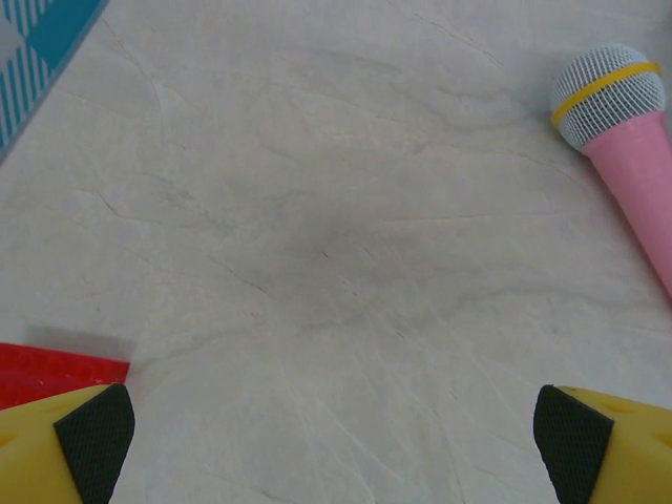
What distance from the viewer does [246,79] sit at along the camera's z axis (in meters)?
0.278

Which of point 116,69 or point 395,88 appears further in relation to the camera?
point 116,69

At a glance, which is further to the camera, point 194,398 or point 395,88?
point 395,88

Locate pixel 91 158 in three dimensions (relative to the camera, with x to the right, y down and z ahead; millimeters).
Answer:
(-154, -62, 265)

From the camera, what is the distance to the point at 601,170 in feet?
0.732

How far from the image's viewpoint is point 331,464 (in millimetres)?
198

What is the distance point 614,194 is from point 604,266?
0.129 feet

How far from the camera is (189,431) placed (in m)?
0.207

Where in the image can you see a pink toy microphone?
[629, 147]

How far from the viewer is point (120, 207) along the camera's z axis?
252 mm

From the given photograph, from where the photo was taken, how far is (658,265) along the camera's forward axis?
0.207m

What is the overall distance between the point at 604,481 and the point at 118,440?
0.095 meters

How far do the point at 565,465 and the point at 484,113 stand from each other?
22.4cm

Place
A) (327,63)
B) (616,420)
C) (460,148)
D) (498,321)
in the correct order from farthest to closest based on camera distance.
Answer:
(327,63) → (460,148) → (498,321) → (616,420)

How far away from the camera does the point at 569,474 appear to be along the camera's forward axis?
0.265 ft

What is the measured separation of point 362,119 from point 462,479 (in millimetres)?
208

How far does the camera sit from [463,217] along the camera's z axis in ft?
0.773

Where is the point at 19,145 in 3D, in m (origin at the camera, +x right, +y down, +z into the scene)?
(-0.207, -0.072, 0.272)
